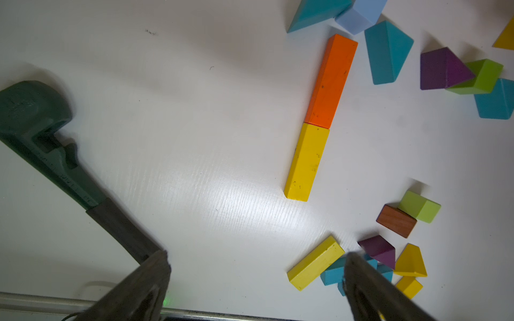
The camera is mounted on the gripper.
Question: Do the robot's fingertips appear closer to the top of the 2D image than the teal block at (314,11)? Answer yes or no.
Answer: No.

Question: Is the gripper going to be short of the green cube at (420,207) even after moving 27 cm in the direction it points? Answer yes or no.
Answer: No.

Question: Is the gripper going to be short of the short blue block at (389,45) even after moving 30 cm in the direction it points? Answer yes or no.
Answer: No.

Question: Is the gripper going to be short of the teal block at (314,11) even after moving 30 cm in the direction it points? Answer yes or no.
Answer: No.

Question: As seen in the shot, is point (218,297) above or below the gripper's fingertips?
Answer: Below.

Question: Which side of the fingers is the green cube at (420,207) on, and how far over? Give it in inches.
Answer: Right 9.0 in.

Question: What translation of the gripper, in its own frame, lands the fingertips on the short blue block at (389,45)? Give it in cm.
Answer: Right 13.6 cm, up 10.3 cm, forward 15.0 cm.

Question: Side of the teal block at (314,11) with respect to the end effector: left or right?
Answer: Right.

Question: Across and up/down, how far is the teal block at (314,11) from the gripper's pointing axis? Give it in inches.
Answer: Right 2.1 in, up 5.0 in.

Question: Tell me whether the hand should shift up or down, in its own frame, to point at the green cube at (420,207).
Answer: Down.

